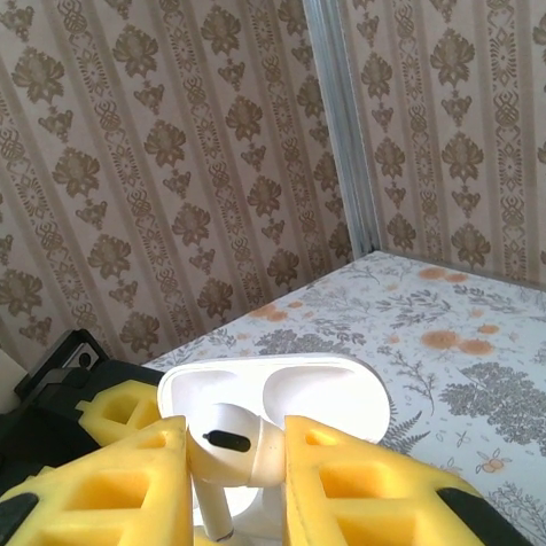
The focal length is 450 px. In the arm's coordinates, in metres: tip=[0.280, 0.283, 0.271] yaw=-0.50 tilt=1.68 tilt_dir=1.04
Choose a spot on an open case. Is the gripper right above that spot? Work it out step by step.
Open case: pixel (320, 392)
Spot straight below the gripper: (255, 497)
Gap right in the picture ≈ 0.021 m
Gap up in the picture ≈ 0.010 m
Picture right, in the arm's axes = (cos(yaw), sin(yaw)) = (cos(-0.50), sin(-0.50)) = (0.878, -0.479)
Picture up, in the arm's axes = (-sin(yaw), cos(yaw)) = (0.479, 0.878)
Move = gap right × picture right + gap up × picture up = 0.021 × (0.878, -0.479) + 0.010 × (0.479, 0.878) = (0.023, -0.001) m
Goal = tip + move = (0.280, 0.283) + (0.023, -0.001) = (0.303, 0.282) m
Distance to move = √(0.023² + (-0.001)²) = 0.023 m
Lined up (within 0.02 m)? 0.023 ≥ 0.02, so no
